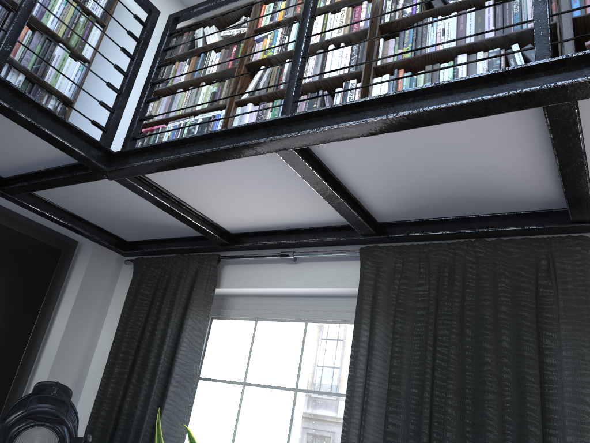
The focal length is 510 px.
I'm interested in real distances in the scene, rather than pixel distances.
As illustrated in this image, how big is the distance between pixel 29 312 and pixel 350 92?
2.20 metres

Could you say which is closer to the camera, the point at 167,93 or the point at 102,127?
the point at 102,127

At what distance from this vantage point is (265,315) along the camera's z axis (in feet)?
9.06

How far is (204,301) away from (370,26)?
1732 millimetres

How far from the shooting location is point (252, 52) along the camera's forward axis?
3263 mm

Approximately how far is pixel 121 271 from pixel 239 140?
1871mm

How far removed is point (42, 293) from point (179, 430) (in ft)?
3.97

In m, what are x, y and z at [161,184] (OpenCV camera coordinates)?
(-0.64, -0.08, 2.45)

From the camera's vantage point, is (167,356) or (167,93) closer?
(167,356)

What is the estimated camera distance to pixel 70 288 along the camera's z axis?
3.14 meters

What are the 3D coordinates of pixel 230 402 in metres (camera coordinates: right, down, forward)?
(-0.34, 1.05, 2.66)

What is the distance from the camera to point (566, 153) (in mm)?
1575

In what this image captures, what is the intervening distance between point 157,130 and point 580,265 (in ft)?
8.55

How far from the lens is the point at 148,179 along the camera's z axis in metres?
2.40

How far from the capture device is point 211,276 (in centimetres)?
281

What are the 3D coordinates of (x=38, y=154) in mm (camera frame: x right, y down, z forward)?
(-1188, -216, 2363)

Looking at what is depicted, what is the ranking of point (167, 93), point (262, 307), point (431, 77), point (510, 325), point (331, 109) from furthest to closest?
point (167, 93), point (262, 307), point (431, 77), point (510, 325), point (331, 109)

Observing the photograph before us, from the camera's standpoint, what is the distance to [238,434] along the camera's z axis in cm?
256

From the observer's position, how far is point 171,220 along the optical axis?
2855 mm

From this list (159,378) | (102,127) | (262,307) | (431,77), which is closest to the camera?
(102,127)

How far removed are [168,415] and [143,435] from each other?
0.51 feet

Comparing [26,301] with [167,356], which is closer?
[167,356]

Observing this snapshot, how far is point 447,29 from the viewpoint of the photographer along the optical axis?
2507 mm
